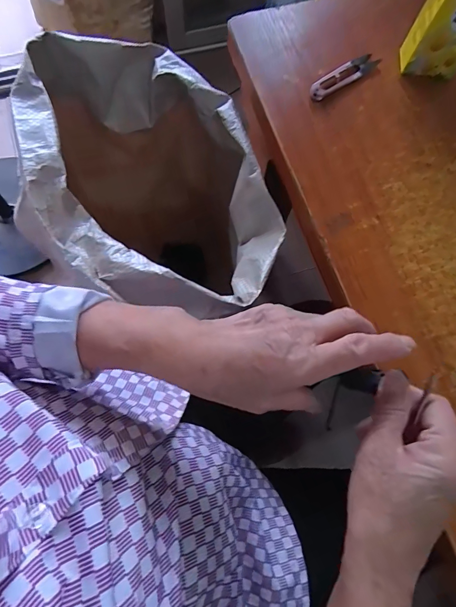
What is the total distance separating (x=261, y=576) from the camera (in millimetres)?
343

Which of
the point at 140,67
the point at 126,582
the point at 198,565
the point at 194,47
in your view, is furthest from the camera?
the point at 194,47

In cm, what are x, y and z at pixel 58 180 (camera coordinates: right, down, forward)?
(-18.5, -13.4, 38.7)

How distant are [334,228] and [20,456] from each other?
332 millimetres

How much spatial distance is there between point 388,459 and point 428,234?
9.98 inches

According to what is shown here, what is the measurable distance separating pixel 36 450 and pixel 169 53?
49.8 cm

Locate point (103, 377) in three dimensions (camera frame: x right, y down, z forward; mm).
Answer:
(-127, 75, 360)

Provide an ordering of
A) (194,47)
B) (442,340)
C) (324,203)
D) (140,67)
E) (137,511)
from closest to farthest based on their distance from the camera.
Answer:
(137,511)
(442,340)
(324,203)
(140,67)
(194,47)

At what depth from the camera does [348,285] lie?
1.180 feet

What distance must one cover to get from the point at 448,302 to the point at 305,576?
1.039ft

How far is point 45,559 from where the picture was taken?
0.187 meters

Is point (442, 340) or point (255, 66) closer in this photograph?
point (442, 340)

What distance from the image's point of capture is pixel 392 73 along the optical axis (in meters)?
0.427

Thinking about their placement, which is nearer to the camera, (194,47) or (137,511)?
(137,511)

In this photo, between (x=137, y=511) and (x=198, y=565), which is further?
(x=198, y=565)

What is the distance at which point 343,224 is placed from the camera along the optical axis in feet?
1.228

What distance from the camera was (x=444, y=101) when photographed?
0.439 meters

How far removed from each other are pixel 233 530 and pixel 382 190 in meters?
0.371

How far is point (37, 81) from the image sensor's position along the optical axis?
40.2cm

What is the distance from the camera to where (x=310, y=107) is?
0.406 m

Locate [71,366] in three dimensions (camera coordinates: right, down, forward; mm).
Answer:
(-116, 47, 262)

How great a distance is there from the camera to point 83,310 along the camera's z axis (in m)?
0.261

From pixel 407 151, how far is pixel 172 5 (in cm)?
96.3
